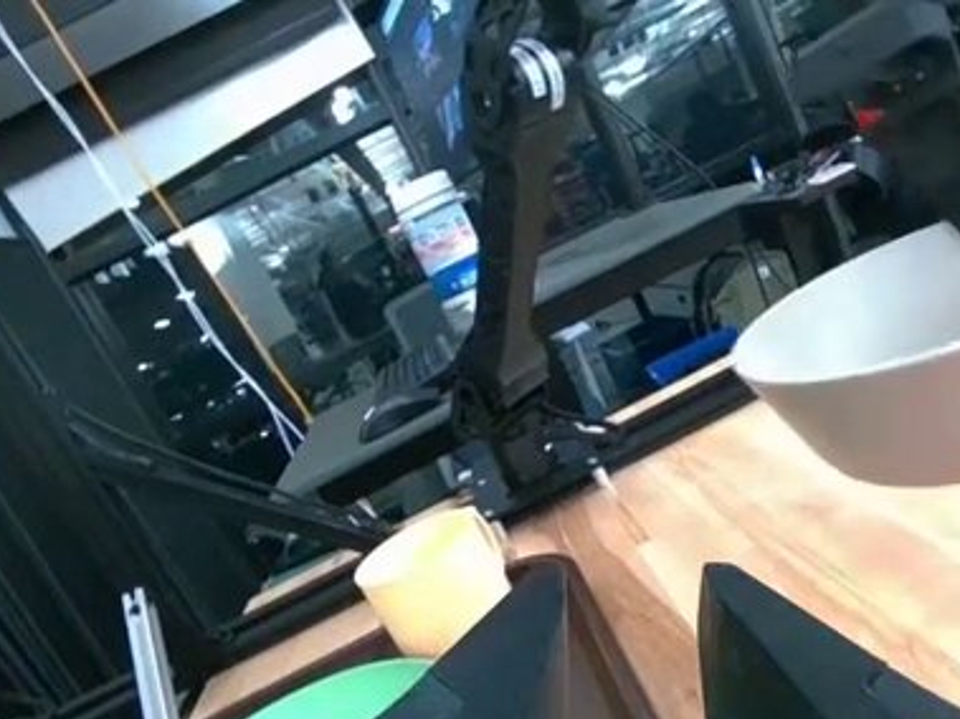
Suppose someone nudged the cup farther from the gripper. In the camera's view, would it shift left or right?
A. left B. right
A
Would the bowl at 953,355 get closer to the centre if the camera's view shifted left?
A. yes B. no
B
